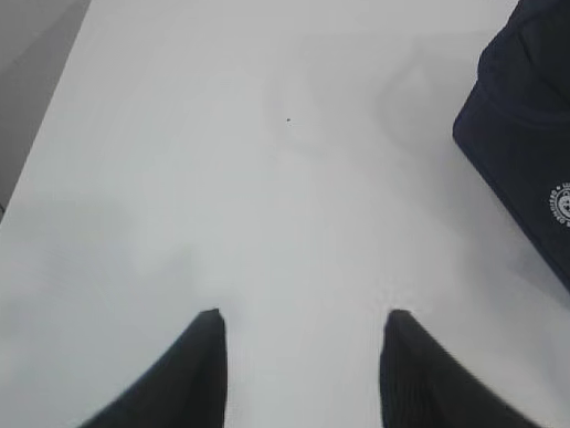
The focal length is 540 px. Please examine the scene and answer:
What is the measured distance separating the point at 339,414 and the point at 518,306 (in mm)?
168

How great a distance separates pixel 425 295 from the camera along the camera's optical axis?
426 mm

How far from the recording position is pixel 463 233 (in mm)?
464

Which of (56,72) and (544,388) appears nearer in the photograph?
(544,388)

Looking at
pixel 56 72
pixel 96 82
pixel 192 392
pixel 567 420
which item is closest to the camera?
pixel 192 392

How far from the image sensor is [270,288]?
1.390 feet

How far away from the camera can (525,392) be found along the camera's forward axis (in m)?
0.383

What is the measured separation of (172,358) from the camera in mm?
95

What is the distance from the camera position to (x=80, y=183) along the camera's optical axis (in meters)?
0.479

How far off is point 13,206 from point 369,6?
18.33 inches

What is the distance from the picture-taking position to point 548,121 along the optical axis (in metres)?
0.344

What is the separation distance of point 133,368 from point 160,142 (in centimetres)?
22.0

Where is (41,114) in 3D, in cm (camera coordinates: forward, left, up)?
(85.0, 37.6, 15.4)

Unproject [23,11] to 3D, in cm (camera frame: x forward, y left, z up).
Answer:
(71.0, 33.7, 26.1)

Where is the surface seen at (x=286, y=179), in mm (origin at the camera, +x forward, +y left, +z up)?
(492, -2, 31)

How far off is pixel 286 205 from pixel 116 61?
0.855ft

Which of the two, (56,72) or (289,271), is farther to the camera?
(56,72)

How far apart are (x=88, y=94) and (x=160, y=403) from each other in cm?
52.1

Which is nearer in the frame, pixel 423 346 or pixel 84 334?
pixel 423 346

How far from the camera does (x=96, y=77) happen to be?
22.22 inches

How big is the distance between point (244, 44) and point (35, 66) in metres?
0.348

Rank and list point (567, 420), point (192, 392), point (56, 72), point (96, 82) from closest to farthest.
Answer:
point (192, 392) < point (567, 420) < point (96, 82) < point (56, 72)

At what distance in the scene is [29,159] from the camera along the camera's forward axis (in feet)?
1.617
